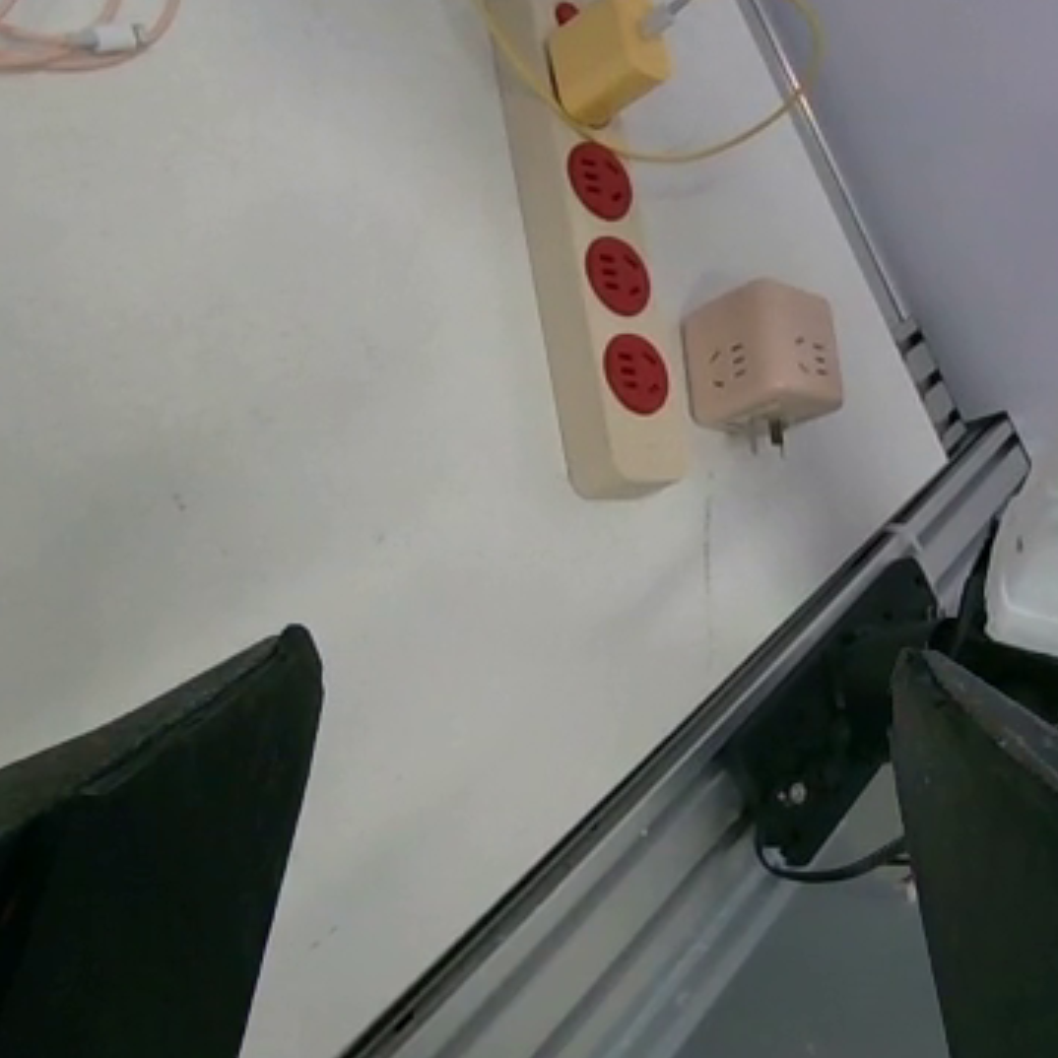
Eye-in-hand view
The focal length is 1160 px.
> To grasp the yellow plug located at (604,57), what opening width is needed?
~4.8 centimeters
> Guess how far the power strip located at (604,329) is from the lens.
~49.6 centimeters
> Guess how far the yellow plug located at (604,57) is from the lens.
~48.8 centimeters
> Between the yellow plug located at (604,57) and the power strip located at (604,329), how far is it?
~11.4 centimeters
